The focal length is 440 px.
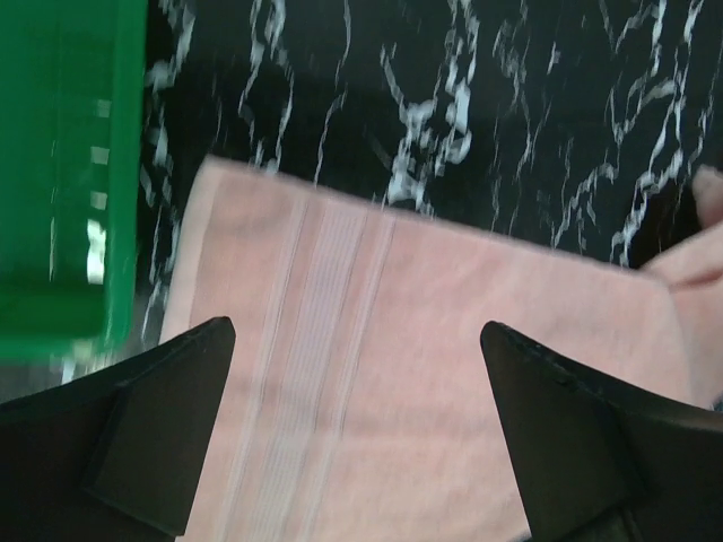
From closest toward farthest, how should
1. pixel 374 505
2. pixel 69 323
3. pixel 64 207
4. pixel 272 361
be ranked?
pixel 69 323, pixel 64 207, pixel 272 361, pixel 374 505

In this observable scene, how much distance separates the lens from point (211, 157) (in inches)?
10.47

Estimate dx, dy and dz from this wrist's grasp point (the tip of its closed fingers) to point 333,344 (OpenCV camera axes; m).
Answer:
(-0.019, 0.031, 0.171)

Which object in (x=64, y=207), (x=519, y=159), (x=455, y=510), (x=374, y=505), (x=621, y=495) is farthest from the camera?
(x=455, y=510)

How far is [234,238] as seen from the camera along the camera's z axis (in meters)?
0.281

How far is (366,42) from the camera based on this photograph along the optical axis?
0.914 ft

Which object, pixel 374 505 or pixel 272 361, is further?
pixel 374 505

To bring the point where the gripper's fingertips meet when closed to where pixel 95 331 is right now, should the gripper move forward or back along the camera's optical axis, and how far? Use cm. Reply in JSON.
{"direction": "forward", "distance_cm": 6.7}

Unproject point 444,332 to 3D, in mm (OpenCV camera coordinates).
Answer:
(64, 45, 347)

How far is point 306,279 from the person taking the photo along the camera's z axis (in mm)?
302

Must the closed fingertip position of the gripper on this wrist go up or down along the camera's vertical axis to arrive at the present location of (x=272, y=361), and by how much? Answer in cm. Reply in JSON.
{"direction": "down", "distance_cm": 4.2}

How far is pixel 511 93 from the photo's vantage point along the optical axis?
318mm

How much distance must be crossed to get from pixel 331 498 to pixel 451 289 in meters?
0.192

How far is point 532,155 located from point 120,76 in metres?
0.277

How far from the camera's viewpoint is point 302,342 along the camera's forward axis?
31.2 centimetres

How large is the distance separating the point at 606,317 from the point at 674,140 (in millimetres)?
164

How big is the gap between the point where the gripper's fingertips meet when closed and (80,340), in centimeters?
14.7

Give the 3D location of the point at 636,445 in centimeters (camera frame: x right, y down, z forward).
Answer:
(4.2, 2.6, 6.8)

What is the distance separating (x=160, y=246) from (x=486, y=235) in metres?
0.230

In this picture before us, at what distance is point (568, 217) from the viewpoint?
1.179ft

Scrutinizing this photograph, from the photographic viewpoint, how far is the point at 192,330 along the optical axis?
0.411ft

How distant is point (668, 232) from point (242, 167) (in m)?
0.376

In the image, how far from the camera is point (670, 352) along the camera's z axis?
405mm

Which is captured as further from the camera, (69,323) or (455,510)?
(455,510)

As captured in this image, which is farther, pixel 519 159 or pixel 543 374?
pixel 519 159

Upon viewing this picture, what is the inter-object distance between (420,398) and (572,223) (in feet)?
0.624

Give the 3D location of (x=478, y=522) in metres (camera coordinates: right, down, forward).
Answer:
(0.106, 0.228, 0.402)
